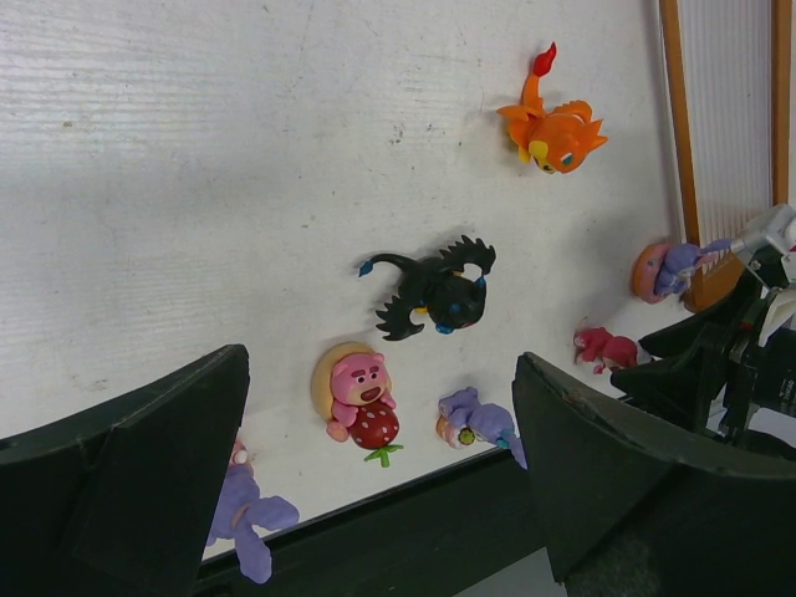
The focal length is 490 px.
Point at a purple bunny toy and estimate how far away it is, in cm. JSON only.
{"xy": [490, 422], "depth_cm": 36.0}
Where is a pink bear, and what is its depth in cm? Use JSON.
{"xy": [361, 378], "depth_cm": 30.3}
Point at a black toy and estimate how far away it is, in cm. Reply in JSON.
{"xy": [435, 289], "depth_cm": 31.3}
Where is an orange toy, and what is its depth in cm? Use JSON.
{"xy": [560, 137], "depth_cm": 31.3}
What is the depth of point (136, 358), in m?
0.264
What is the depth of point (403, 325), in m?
0.311
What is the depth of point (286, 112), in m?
0.270
